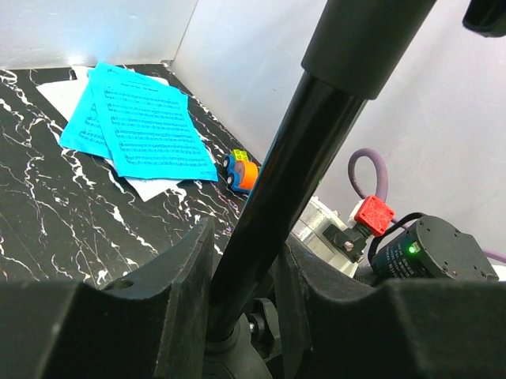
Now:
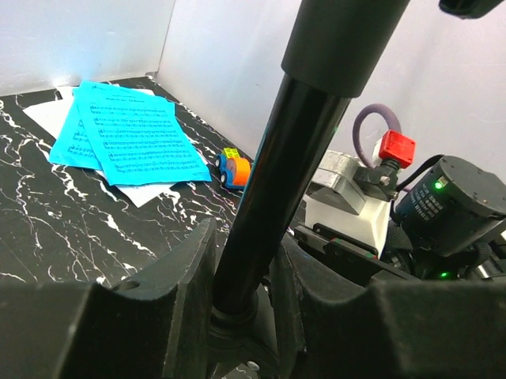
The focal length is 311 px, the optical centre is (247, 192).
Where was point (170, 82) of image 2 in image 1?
[185, 73]
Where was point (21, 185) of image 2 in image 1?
[30, 167]
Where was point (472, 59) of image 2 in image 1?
[491, 98]
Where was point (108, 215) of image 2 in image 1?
[115, 206]
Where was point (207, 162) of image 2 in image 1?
[215, 161]
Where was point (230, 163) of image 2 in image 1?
[238, 165]
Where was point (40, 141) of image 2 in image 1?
[52, 122]
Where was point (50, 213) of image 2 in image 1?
[57, 199]
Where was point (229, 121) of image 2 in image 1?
[240, 121]
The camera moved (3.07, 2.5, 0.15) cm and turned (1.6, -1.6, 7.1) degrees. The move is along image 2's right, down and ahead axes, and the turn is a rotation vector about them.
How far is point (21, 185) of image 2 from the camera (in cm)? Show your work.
In image 1: (30, 167)
Lens distortion: small
With the camera's turn undone = (30, 167) rotated by (-1.6, 1.6, -7.1) degrees = (42, 202)
Disparity in x = 42 - 21 = 21 px
Pixels from centre = 42 - 247 = -205 px
Depth = (focal length * move right - pixels from centre * move ahead) / disparity = (311 * 3.07 - (-205) * 0.15) / 21 = (954.77 - (-30.75)) / 21 = 985.52 / 21 = 46.9 cm
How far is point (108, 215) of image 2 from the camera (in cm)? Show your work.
In image 1: (115, 206)
Lens distortion: small
With the camera's turn undone = (115, 206) rotated by (-1.6, 1.6, -7.1) degrees = (128, 230)
Disparity in x = 128 - 108 = 20 px
Pixels from centre = 128 - 247 = -119 px
Depth = (focal length * move right - pixels from centre * move ahead) / disparity = (311 * 3.07 - (-119) * 0.15) / 20 = (954.77 - (-17.85)) / 20 = 972.62 / 20 = 48.6 cm
